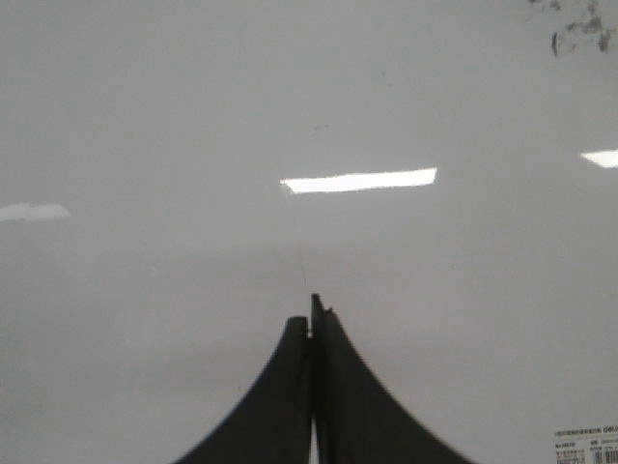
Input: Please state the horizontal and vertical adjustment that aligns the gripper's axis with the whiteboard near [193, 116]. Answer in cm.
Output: 8.0 centimeters left and 2.4 centimeters up
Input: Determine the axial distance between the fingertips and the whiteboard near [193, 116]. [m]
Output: 0.227 meters
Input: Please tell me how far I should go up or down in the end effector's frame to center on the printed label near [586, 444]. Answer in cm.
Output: 18.2 centimeters down
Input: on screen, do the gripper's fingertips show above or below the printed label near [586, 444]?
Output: above
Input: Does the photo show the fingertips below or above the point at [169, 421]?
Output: above
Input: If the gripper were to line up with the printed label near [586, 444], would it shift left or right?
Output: right
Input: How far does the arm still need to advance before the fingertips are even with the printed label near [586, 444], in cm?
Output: 15.1 centimeters
